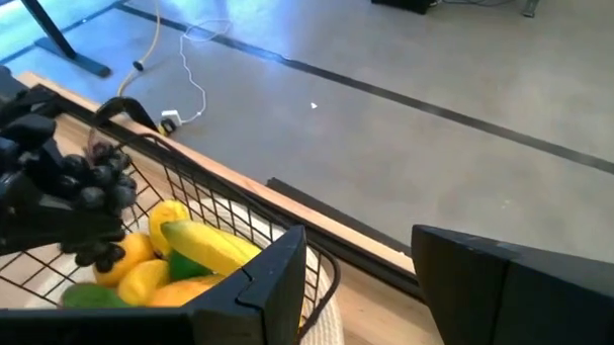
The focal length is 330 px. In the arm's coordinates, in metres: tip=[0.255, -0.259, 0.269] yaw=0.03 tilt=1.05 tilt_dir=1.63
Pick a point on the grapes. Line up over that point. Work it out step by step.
Grapes: pixel (87, 192)
Spot straight below the gripper: below the picture
Gap right in the picture ≈ -0.217 m
Gap up in the picture ≈ 0.110 m
Picture right, in the arm's axes = (cos(yaw), sin(yaw)) = (cos(0.03), sin(0.03)) = (1.000, 0.030)
Picture up, in the arm's axes = (-sin(yaw), cos(yaw)) = (-0.030, 1.000)
Move = gap right × picture right + gap up × picture up = -0.217 × (1.000, 0.030) + 0.110 × (-0.030, 1.000) = (-0.220, 0.103) m
Goal = tip + move = (0.255, -0.259) + (-0.220, 0.103) = (0.035, -0.156) m
Length of the move = √((-0.220)² + 0.103²) = 0.243 m
Lined up already (within 0.02 m)? 0.243 ≥ 0.02, so no
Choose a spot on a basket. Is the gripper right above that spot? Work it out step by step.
Basket: pixel (202, 192)
Spot straight below the gripper: below the picture
Gap right in the picture ≈ -0.205 m
Gap up in the picture ≈ 0.229 m
Picture right, in the arm's axes = (cos(yaw), sin(yaw)) = (cos(0.03), sin(0.03)) = (1.000, 0.030)
Picture up, in the arm's axes = (-sin(yaw), cos(yaw)) = (-0.030, 1.000)
Move = gap right × picture right + gap up × picture up = -0.205 × (1.000, 0.030) + 0.229 × (-0.030, 1.000) = (-0.212, 0.223) m
Goal = tip + move = (0.255, -0.259) + (-0.212, 0.223) = (0.043, -0.036) m
Length of the move = √((-0.212)² + 0.223²) = 0.308 m
Lined up (within 0.02 m)? 0.308 ≥ 0.02, so no
